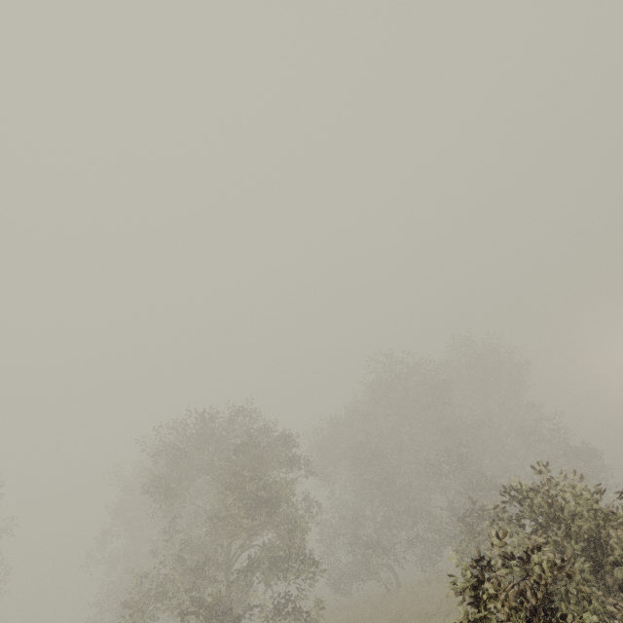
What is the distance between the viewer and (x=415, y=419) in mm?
27188

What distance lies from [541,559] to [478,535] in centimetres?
1106

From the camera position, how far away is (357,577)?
2569 centimetres

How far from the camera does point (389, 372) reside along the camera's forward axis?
28.7m

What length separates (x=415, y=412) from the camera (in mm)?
25766

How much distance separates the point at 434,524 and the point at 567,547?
1867 cm

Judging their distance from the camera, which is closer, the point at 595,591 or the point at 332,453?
the point at 595,591

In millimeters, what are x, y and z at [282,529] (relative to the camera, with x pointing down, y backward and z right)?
(10051, -14391, -1327)

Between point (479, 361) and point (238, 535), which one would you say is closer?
point (238, 535)

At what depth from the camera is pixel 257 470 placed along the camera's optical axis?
15891mm

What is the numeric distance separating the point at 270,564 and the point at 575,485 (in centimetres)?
1174

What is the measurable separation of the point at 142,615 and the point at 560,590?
52.2 feet

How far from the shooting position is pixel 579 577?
5.66 meters

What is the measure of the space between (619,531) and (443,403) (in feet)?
70.1

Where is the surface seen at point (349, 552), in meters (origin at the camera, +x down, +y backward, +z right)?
(17.74, -22.94, 2.83)

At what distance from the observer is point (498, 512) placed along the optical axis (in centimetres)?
786

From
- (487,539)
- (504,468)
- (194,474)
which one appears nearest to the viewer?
(487,539)

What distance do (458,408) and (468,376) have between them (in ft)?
15.0

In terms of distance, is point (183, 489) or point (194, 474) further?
point (194, 474)

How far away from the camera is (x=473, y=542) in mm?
13836

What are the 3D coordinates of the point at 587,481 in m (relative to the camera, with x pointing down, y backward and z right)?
(12.58, -23.08, 20.45)

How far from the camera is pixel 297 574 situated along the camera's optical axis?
12.2m

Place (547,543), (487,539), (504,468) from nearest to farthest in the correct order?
(547,543)
(487,539)
(504,468)
